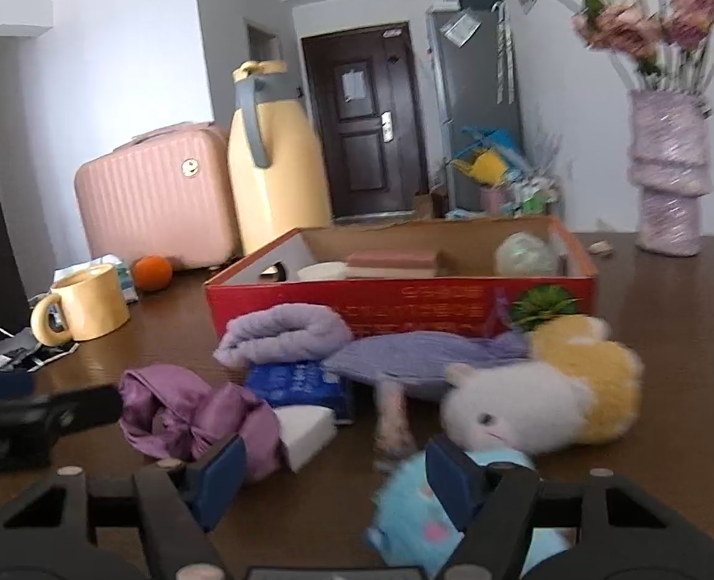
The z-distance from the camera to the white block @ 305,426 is 27 cm.
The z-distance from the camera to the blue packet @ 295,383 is 31 cm.
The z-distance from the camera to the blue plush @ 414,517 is 17 cm.
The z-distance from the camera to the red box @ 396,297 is 35 cm.
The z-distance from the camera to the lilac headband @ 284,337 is 33 cm.
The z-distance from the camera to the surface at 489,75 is 282 cm.
